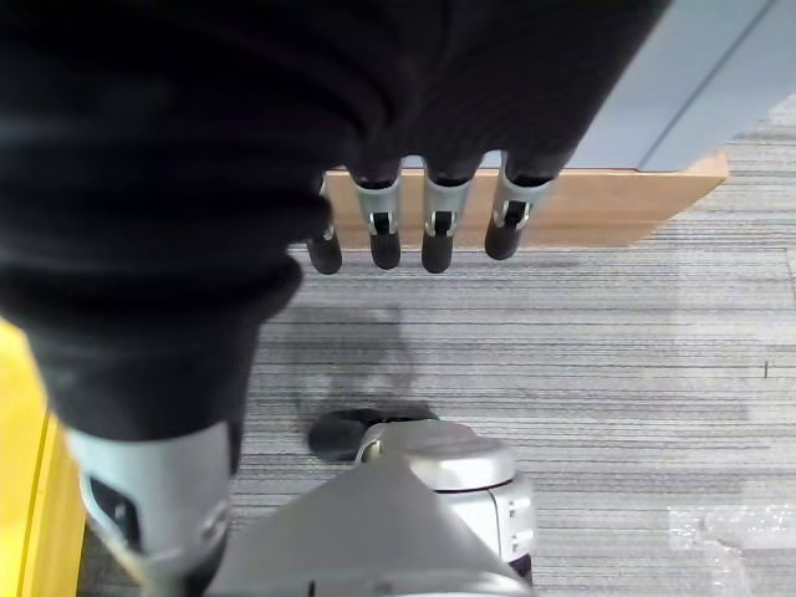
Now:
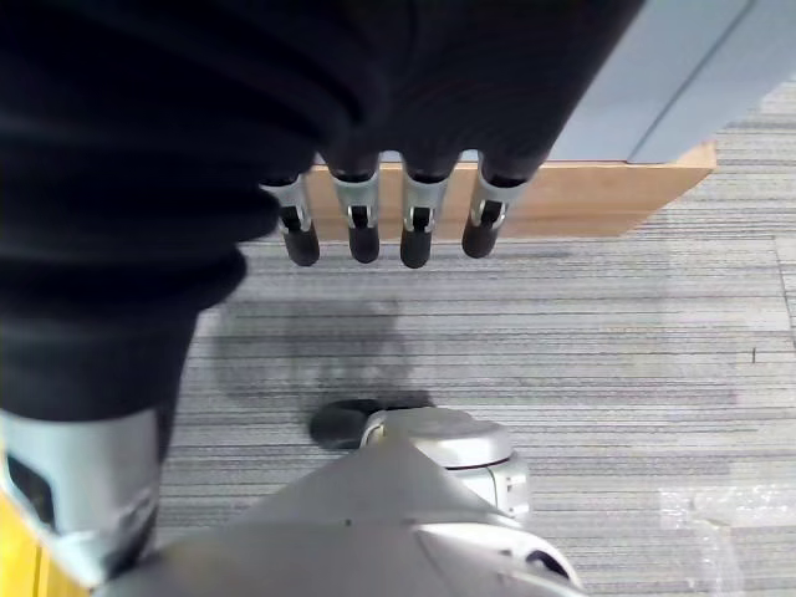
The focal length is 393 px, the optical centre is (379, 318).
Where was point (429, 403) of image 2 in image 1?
[431, 414]
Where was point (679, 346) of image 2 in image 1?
[689, 359]
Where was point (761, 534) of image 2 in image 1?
[773, 555]
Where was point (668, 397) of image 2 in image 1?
[678, 412]
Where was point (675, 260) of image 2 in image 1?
[685, 271]
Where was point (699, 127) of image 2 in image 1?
[712, 135]
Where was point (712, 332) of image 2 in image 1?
[722, 346]
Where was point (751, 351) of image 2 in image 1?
[763, 365]
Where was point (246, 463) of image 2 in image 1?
[243, 472]
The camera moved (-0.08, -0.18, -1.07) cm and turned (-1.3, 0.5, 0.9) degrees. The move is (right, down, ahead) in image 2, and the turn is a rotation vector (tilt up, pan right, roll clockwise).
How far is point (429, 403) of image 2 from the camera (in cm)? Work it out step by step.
Match in image 1: (431, 414)
Lens distortion: small
With the camera's turn undone = (431, 414) rotated by (1.3, -0.5, -0.9) degrees = (429, 404)
Parallax in y = 404 - 403 = 1 px, too small to triangulate
Depth by eye: about 57.4 cm
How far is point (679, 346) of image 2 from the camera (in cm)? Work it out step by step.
Match in image 1: (689, 359)
Lens distortion: small
With the camera's turn undone = (689, 359) rotated by (1.3, -0.5, -0.9) degrees = (683, 345)
Parallax in x = 683 - 679 = 4 px, too small to triangulate
Depth by eye: about 57.7 cm
